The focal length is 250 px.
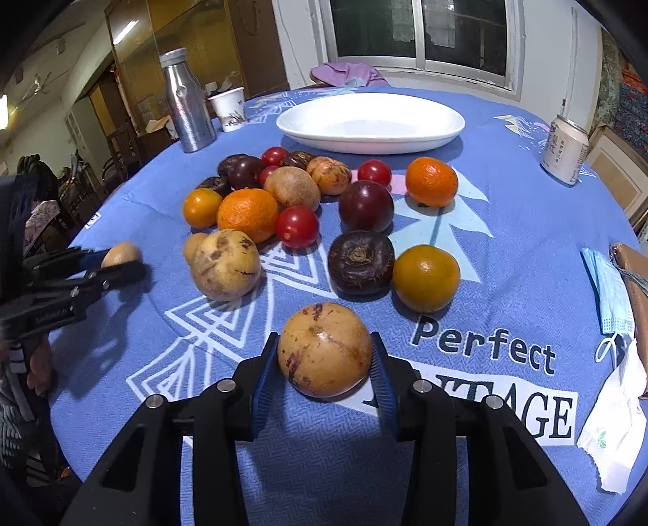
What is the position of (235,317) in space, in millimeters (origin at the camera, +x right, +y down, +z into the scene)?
(-57, 26, 150)

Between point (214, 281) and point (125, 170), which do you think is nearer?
point (214, 281)

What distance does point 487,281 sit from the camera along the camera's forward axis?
0.140 m

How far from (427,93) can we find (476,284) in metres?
0.571

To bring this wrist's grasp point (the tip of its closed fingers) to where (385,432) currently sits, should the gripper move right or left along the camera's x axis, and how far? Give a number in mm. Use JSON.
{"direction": "right", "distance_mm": 27}

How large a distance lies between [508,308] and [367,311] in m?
0.093

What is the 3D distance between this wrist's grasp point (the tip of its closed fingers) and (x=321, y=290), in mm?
38

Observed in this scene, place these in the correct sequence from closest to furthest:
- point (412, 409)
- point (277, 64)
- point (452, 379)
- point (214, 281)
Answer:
point (412, 409) → point (452, 379) → point (214, 281) → point (277, 64)

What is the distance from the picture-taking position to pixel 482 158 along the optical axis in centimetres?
24.3

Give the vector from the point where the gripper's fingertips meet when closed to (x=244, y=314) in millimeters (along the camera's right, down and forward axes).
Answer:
(-52, -12, 22)

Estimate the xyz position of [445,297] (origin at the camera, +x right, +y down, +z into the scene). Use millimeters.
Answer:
(61, 11, 117)

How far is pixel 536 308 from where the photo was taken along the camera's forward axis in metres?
0.121

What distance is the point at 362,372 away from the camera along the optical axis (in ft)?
0.326

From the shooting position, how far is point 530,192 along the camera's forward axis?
19.7 cm

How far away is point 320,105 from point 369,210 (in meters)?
0.314

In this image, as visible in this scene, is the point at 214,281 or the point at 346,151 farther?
the point at 346,151

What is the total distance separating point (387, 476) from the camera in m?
0.082

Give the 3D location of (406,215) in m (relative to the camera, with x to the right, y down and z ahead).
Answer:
(0.065, -0.049, 0.190)

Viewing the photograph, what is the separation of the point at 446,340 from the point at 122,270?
0.223m

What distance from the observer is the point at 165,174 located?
1.091 feet

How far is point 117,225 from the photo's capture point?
257 millimetres

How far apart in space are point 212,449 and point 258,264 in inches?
4.53

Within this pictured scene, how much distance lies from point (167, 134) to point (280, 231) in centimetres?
159.1

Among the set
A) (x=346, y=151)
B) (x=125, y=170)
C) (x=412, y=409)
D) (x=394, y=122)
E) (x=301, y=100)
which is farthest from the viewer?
(x=125, y=170)

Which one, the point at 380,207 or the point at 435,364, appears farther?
the point at 380,207

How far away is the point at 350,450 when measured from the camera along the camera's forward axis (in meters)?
0.094

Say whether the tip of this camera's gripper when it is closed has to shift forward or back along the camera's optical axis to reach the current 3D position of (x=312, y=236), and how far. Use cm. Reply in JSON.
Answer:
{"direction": "forward", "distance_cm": 3.8}
